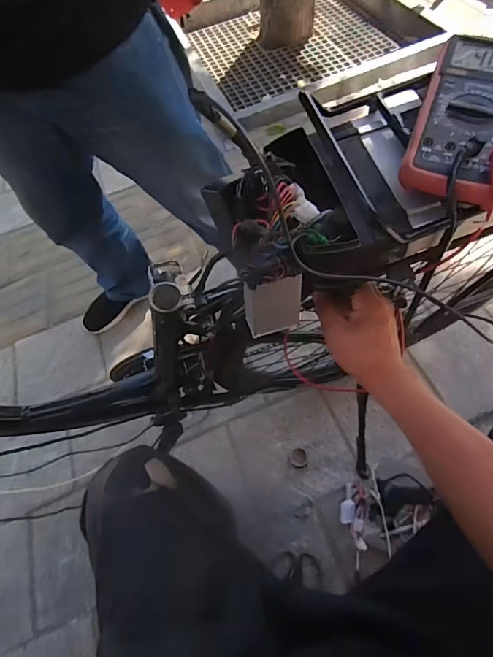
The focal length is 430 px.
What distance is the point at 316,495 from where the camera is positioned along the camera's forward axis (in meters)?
0.948

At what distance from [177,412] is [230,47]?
1.956 metres

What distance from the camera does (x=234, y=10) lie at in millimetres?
2195

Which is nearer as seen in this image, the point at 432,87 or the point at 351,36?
the point at 432,87

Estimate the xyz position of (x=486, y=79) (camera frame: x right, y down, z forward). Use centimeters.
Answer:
(21.8, -22.7, 36.3)

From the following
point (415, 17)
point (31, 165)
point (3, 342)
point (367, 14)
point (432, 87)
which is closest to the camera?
point (432, 87)

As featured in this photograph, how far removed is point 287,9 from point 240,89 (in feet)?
1.668

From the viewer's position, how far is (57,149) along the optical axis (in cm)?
74.6

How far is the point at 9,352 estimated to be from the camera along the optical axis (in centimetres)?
119.0

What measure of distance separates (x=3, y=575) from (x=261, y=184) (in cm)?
98.0

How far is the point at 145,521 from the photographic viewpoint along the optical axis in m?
0.531

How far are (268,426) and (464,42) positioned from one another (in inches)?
32.64

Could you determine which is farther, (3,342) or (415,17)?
(415,17)

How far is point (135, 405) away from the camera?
750 millimetres

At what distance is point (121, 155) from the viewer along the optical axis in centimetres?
73.1

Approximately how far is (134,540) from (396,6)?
2.457 m

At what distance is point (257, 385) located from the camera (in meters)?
0.793

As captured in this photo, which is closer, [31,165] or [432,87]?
[432,87]

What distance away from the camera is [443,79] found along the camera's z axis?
1.207ft

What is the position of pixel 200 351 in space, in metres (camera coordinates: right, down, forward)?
(-0.062, 0.029, 0.612)

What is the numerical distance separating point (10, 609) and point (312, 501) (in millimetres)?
627

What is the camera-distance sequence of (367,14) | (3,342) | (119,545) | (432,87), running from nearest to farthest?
(432,87) < (119,545) < (3,342) < (367,14)

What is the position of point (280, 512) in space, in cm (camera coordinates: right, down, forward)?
(7.5, 37.6, 94.0)
